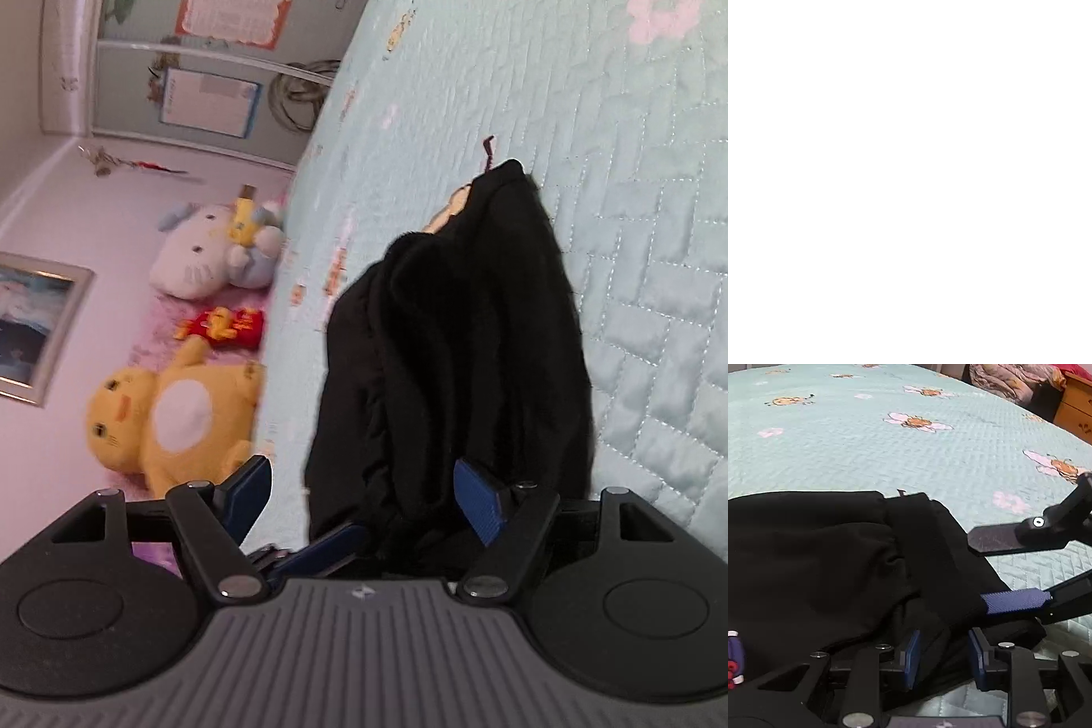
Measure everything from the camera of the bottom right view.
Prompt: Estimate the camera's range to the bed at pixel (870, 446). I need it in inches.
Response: 18.6 inches

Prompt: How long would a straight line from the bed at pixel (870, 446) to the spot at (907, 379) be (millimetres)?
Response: 744 millimetres

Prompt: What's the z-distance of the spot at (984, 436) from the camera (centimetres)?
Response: 60.5 centimetres

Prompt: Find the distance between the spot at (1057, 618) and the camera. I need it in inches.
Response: 8.3 inches

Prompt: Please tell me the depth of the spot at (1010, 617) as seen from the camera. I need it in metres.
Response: 0.200 metres

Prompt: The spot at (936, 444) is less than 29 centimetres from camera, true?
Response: No

